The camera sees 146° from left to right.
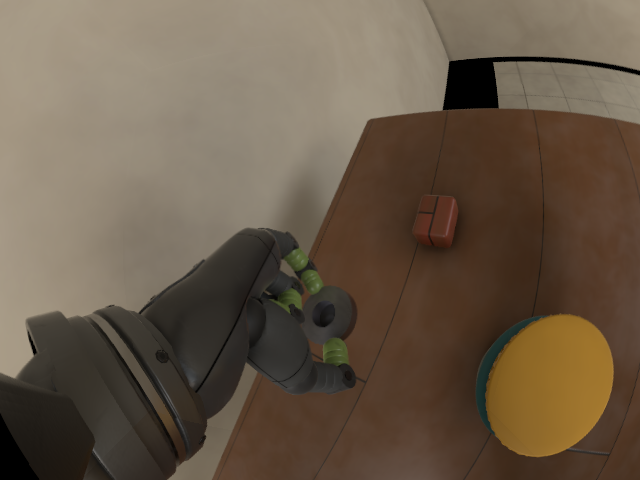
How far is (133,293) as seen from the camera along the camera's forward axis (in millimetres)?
349

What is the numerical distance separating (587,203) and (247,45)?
0.651 meters

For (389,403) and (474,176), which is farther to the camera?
(474,176)

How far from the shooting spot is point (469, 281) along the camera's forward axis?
8.53 inches

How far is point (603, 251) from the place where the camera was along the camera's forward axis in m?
0.131

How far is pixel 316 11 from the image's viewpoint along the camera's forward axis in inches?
21.04

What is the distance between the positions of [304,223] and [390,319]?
1.379ft

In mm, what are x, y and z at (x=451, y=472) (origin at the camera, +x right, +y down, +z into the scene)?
(119, 211, 135)

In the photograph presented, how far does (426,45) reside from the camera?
1179mm

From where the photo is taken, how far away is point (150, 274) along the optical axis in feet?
1.219

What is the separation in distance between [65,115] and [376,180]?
0.512m

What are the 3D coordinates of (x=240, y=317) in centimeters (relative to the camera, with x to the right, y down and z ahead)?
(-2.8, 2.8, 8.3)

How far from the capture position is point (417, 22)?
3.526ft

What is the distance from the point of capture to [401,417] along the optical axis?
192mm

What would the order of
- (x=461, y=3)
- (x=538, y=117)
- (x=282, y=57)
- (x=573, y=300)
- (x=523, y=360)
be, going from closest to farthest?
(x=523, y=360), (x=573, y=300), (x=538, y=117), (x=282, y=57), (x=461, y=3)

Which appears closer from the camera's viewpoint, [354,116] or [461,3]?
[354,116]

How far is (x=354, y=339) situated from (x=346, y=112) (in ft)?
2.167

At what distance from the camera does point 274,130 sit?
0.524 m

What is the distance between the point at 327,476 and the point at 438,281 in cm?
25.2

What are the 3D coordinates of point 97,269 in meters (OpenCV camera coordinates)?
(-0.366, 0.049, 0.297)

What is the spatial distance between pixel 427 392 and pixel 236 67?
0.620 meters

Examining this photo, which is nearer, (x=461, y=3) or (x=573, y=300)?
(x=573, y=300)

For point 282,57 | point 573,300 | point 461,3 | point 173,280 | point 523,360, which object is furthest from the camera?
point 461,3
